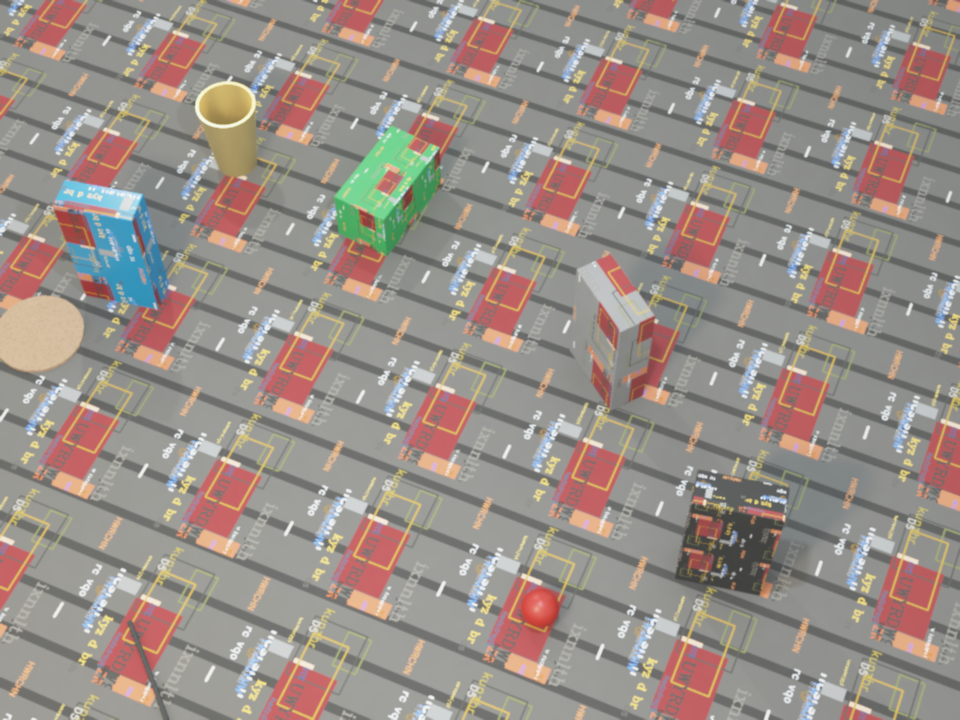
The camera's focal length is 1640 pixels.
- measured depth of the coaster at (40, 333): 1.9 m.
- d(the coaster at (40, 333), the box at (731, 532)): 0.8 m.
- the spot at (320, 1) depth value: 2.2 m.
- foreground pick, the spot at (209, 138) vs the box at (731, 532): The box at (731, 532).
- distance the spot at (825, 598) to the spot at (320, 1): 1.0 m.
- depth at the spot at (218, 615): 1.7 m.
- the spot at (150, 566) camera range: 1.7 m.
